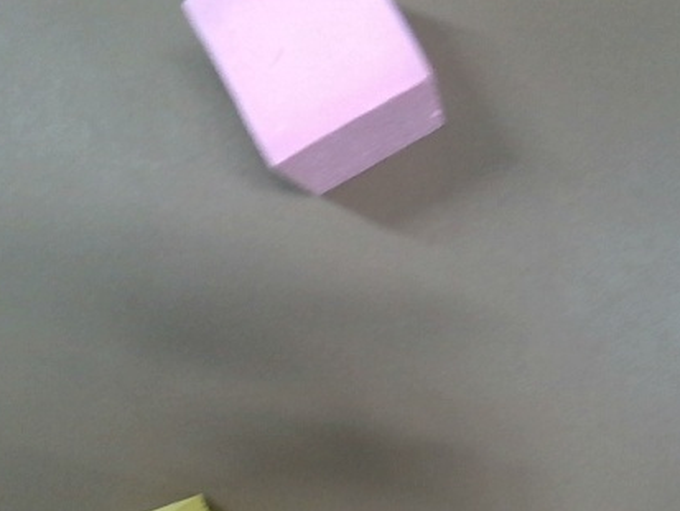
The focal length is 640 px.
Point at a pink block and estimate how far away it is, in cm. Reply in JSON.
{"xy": [321, 65], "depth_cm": 20.3}
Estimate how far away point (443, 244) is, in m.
0.261
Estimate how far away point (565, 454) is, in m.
0.260
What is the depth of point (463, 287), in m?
0.261
